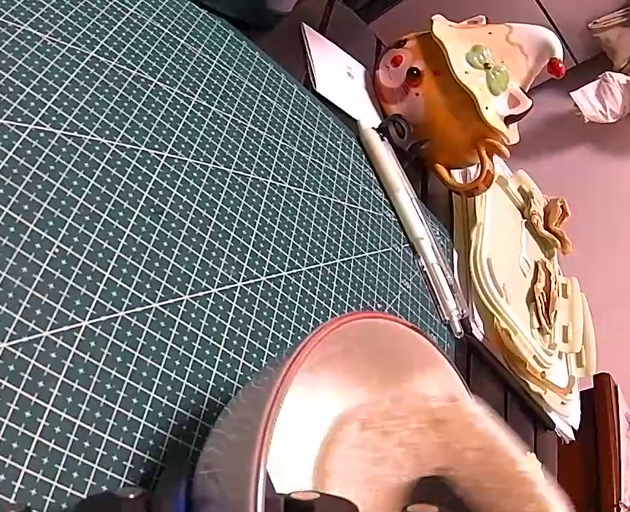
Find the distance between the spot at pixel [256, 192] and the camera. Answer in millimetres. Roughly is fine. Answer: 215
Compare the spot at pixel [601, 326] with the spot at pixel [8, 488]: which one is closer to the camera? Answer: spot at pixel [8, 488]
Find the depth of the spot at pixel [343, 245]. Answer in millimetres. Roughly is fine. Answer: 248
Give me the depth of the spot at pixel [56, 445]. Answer in millimetres. Roughly is fine. Answer: 114
For this image, is the camera closer to the spot at pixel [236, 207] or not, when compared with the spot at pixel [452, 131]? Answer: Yes.
